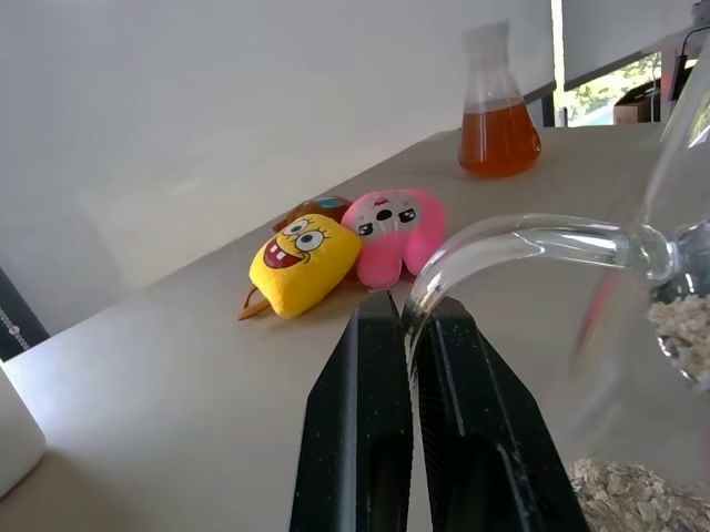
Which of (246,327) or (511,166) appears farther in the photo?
(511,166)

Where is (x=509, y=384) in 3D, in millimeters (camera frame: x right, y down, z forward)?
(24, 18, 67)

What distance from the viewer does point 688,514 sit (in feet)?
0.406

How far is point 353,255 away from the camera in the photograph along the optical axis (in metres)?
0.351

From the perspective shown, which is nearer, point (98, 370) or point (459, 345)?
point (459, 345)

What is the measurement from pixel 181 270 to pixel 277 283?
226 millimetres

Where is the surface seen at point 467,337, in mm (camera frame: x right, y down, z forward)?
(19, 12, 74)

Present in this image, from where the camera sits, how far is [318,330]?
0.330 metres

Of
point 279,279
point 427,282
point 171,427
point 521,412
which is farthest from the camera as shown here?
point 279,279

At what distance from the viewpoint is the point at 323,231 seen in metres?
0.353

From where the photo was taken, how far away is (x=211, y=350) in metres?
0.345

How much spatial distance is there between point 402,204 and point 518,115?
0.218 metres

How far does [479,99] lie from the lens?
475mm

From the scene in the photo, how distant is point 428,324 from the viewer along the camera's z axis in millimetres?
78

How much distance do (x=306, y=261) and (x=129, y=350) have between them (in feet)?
0.604

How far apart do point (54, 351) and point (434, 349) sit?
469 mm

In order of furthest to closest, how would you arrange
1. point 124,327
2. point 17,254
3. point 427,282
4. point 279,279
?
point 17,254
point 124,327
point 279,279
point 427,282

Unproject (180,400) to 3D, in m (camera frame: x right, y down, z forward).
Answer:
(-0.121, 0.091, 0.301)

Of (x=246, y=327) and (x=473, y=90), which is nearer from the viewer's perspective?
(x=246, y=327)

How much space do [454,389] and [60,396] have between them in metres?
0.388

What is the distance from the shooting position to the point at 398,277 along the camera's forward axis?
14.16 inches

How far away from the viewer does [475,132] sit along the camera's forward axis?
1.590 feet

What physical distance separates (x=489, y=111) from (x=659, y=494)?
1.393 ft
